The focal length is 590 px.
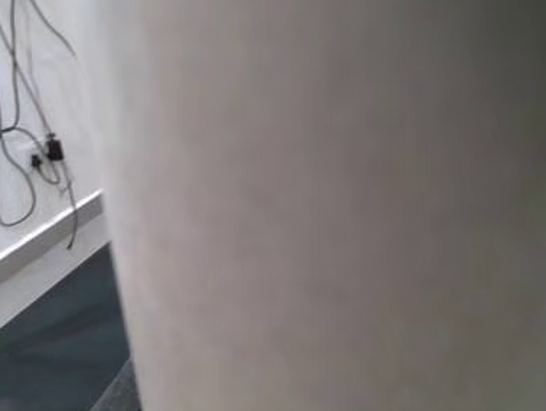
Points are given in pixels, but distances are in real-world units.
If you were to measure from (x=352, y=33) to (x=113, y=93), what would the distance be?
2.2 centimetres

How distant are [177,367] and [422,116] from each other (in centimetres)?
3.4

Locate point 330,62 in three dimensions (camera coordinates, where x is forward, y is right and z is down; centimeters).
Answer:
(4.7, 0.4, -1.1)

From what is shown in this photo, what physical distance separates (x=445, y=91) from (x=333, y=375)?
0.087 ft

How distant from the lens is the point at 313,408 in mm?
55

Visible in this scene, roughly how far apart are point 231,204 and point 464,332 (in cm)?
2.3

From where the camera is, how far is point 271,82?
0.048 m

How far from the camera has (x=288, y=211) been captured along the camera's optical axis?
0.050m

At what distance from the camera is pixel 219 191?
0.051 m

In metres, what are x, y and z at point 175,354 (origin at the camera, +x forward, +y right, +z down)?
(0.059, -0.010, 0.015)

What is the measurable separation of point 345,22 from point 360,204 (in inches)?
0.56

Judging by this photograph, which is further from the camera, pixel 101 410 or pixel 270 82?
pixel 101 410

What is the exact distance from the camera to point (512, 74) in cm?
4.6

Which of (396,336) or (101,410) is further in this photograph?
(101,410)

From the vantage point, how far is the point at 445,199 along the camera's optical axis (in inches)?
1.87

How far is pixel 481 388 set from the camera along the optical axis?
0.170ft

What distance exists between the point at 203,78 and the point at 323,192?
0.013 metres

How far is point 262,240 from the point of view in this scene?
5.1 centimetres

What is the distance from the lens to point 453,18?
0.045m

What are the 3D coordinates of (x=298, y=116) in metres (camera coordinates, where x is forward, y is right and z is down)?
(0.048, 0.002, -0.007)
